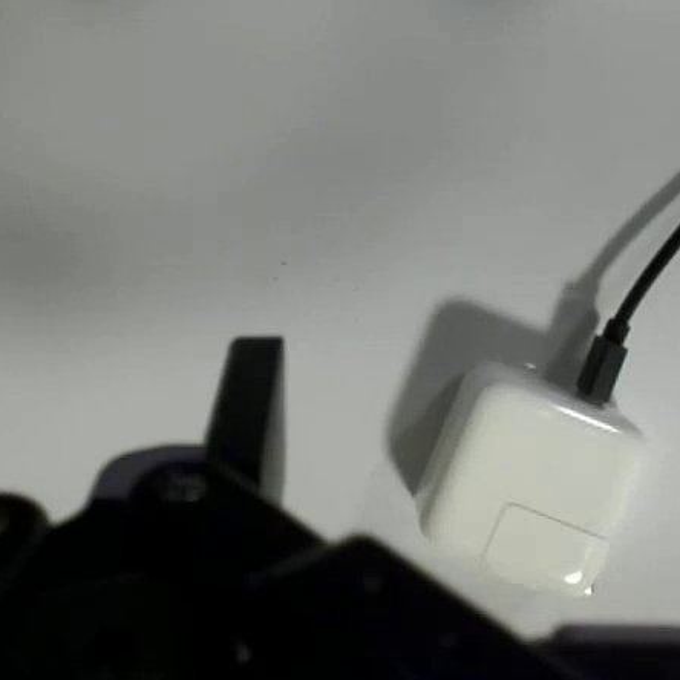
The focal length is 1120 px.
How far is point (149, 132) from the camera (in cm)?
28.7
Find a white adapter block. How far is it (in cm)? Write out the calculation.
Pixel: (535, 461)
Edges: (437, 444), (621, 517)
Size in pixels = √((621 - 437)² + (517 - 444)²) = 198 px
Physical size ≈ 4.6 cm
Distance = focal length · physical size / size in pixels = 1120 · 4.6 / 198 = 26.0 cm
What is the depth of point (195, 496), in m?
0.11
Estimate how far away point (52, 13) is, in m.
0.28
